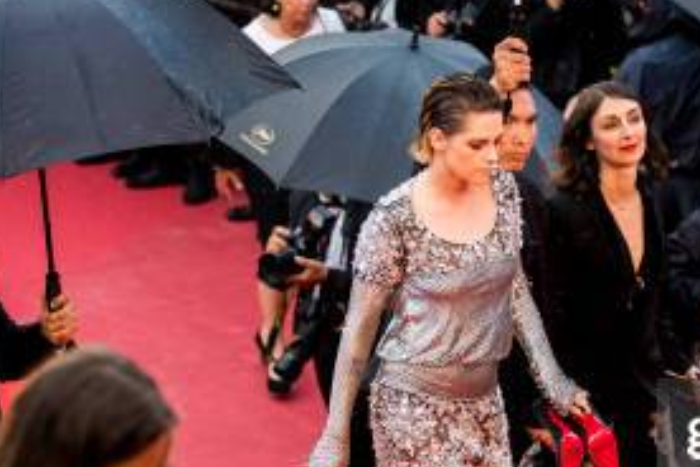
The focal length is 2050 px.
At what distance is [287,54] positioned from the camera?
6.95 m

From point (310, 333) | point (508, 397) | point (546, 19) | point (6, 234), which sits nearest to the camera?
point (508, 397)

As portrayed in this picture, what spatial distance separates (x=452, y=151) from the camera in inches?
216

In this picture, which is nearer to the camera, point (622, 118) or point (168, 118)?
point (168, 118)

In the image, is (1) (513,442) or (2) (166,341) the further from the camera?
(2) (166,341)

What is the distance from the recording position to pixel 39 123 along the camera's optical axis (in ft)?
16.2

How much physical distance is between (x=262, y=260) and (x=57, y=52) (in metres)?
2.08

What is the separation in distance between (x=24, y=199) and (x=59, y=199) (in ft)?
0.63

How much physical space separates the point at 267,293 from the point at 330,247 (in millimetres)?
1517

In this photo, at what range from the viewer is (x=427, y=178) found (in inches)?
220

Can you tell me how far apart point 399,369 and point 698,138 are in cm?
315

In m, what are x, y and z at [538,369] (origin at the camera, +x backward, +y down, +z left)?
(-5.77, 0.38, -0.53)

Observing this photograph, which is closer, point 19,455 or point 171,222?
point 19,455

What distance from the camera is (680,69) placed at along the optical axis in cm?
833

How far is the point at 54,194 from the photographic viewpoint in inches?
454

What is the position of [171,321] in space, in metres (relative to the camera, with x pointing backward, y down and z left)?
(-9.58, 0.41, 0.83)

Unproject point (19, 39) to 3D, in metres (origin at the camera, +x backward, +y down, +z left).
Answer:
(-5.09, -0.47, 0.80)

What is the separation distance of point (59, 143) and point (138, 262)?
18.0ft

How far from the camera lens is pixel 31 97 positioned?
4.98 m

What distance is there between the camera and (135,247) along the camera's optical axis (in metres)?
10.6

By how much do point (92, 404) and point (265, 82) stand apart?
2.37 m

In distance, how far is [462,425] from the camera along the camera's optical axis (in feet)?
17.9

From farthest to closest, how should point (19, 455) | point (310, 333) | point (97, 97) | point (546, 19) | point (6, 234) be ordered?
point (6, 234), point (546, 19), point (310, 333), point (97, 97), point (19, 455)
